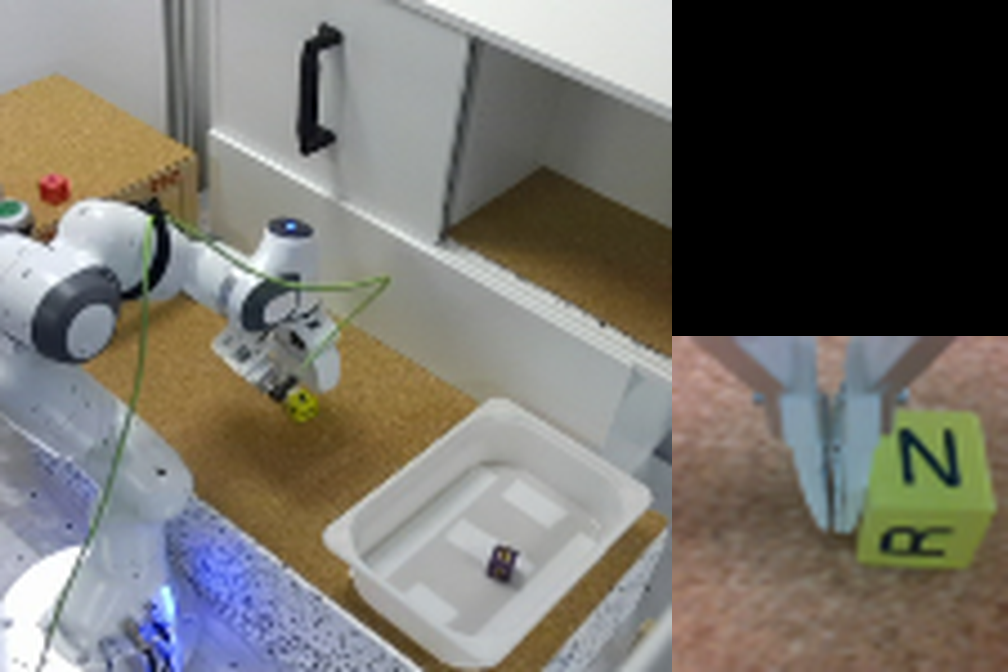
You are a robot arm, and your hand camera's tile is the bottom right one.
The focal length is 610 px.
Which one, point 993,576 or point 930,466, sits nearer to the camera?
point 993,576

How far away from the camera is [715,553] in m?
0.188

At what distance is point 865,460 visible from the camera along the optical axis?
0.729ft

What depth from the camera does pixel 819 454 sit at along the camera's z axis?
0.735 ft

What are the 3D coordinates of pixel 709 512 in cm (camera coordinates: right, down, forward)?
(-4.2, 0.3, 19.6)

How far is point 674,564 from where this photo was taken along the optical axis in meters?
0.185

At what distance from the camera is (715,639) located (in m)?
0.173

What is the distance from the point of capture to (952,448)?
254 mm

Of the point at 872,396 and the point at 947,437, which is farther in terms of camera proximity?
the point at 947,437

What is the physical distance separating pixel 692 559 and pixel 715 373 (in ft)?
0.255

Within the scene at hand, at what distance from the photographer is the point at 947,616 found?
0.180 meters

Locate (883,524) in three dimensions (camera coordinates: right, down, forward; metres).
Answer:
(0.018, 0.008, 0.254)

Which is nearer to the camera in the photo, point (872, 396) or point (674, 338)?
point (872, 396)

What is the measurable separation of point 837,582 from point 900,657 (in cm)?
2.9

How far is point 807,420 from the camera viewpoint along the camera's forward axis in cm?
20.8

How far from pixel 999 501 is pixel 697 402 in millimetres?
111

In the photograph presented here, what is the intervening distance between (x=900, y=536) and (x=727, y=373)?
0.098m

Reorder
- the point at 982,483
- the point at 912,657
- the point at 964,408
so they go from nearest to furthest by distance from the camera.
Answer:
the point at 912,657 < the point at 964,408 < the point at 982,483

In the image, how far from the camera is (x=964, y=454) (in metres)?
0.254

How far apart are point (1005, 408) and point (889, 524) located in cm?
6.6

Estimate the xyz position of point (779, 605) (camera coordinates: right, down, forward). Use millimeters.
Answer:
(-18, 30, 180)

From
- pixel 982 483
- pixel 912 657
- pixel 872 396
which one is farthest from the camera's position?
pixel 982 483

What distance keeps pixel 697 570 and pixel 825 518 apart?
0.084 meters
